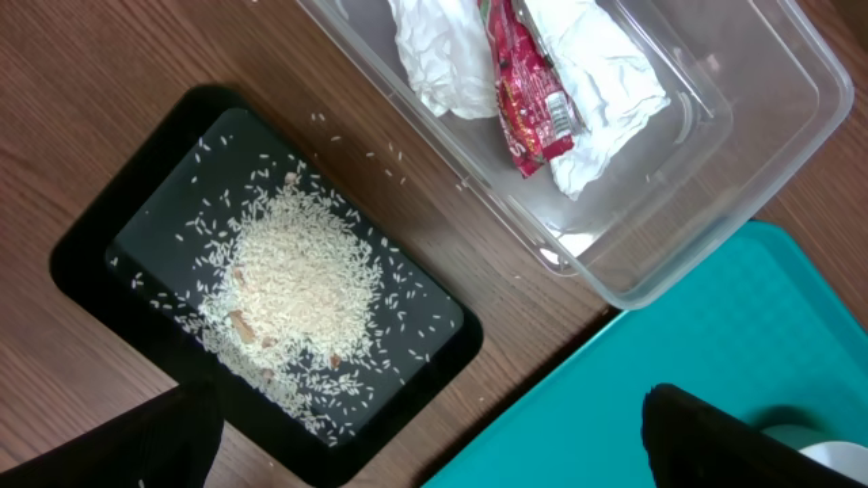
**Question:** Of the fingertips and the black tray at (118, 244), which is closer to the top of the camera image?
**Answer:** the black tray at (118, 244)

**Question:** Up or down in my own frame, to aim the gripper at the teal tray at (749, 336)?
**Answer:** down

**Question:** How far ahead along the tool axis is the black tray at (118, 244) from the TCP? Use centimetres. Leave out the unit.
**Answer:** 23.4

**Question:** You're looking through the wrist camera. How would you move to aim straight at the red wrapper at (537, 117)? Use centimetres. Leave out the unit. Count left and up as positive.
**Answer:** (-7.4, 1.5)

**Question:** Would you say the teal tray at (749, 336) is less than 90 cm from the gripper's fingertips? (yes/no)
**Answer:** yes

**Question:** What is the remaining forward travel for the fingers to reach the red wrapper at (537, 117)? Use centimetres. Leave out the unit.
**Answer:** 25.6

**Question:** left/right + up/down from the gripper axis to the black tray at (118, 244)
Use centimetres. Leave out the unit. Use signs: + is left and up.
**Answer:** (24.7, -7.7)

